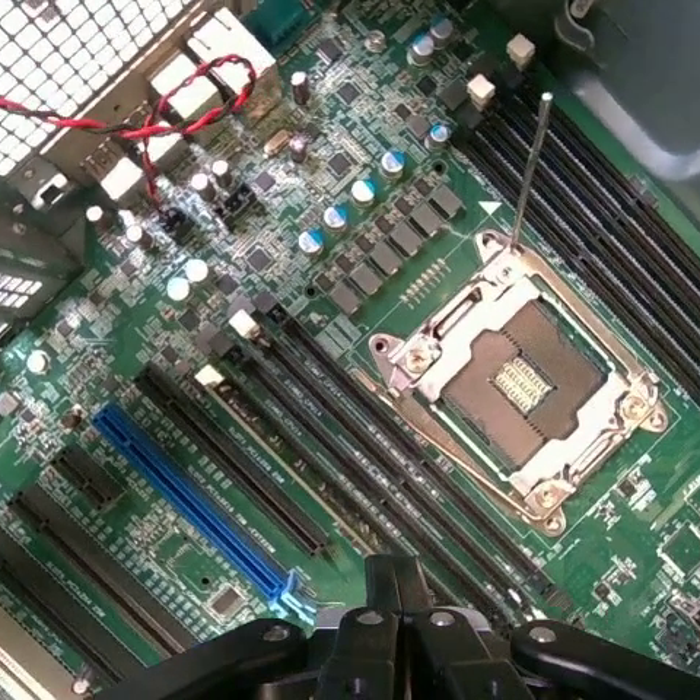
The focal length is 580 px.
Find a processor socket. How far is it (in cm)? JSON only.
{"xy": [518, 371], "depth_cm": 21.7}
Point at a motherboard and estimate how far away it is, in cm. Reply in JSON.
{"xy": [327, 372], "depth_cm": 20.8}
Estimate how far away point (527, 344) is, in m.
0.215
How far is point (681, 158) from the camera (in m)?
0.207
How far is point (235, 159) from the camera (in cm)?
21.2
